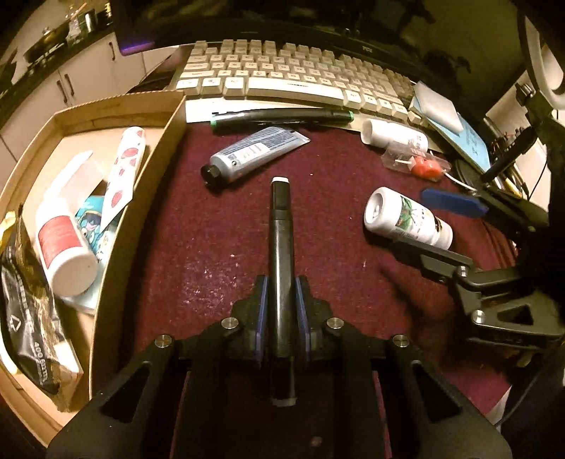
<question>How much extra depth does the surface at column 410, row 104 have over the surface at column 196, row 270, in mm?</question>
<answer>Roughly 97 millimetres.</answer>
<question>Given the surface at column 300, row 263 and the surface at column 241, row 114, return the one closer to the camera.</question>
<answer>The surface at column 300, row 263.</answer>
<question>Looking at this photo, what's the depth of the surface at column 325, row 413, in mm?</question>
<answer>Roughly 96 millimetres.</answer>
<question>Tell me the distance between the camera and the surface at column 173, row 314. Answer in mm.</question>
<answer>Roughly 110 millimetres.</answer>
<question>From the camera, how far is the surface at column 442, row 340, in mm?</question>
<answer>Roughly 124 millimetres.</answer>
<question>How far does the surface at column 196, row 270 sit from the surface at column 325, row 413, in mm?</question>
<answer>Roughly 120 millimetres.</answer>
